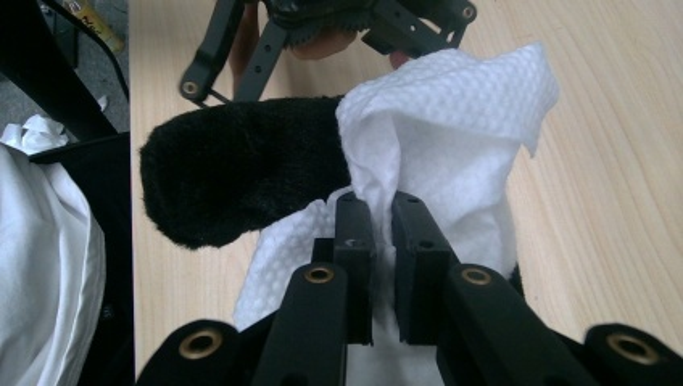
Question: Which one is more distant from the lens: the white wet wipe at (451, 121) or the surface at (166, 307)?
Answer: surface at (166, 307)

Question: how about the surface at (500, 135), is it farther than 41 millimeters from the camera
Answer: Yes.

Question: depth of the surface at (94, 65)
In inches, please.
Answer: 42.9

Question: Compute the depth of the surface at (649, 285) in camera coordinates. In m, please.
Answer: 0.227

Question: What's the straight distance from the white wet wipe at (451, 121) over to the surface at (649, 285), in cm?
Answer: 23.1

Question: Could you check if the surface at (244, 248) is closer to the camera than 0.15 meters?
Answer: No.

